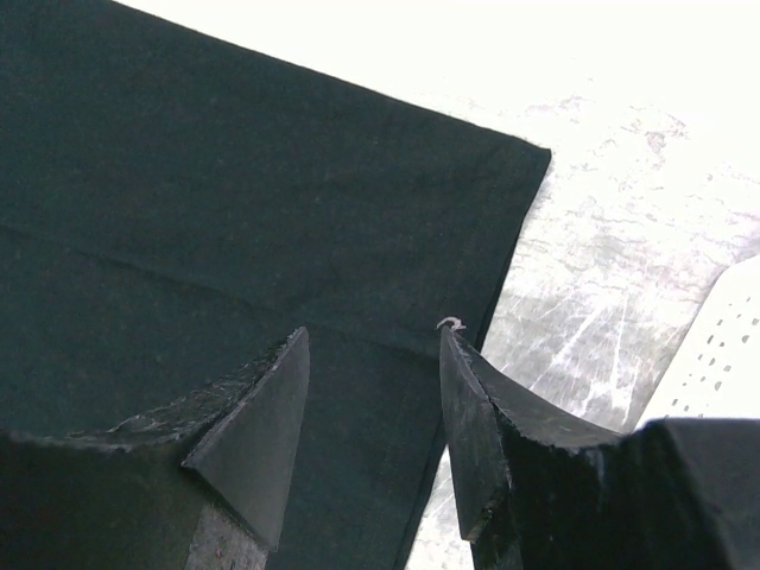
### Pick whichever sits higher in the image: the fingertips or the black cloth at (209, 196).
In the image, the black cloth at (209, 196) appears higher than the fingertips.

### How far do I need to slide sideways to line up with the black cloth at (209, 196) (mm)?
Probably 85 mm left.

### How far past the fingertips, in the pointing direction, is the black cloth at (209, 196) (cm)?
The black cloth at (209, 196) is 9.9 cm ahead.

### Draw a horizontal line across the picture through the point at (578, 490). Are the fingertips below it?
No.

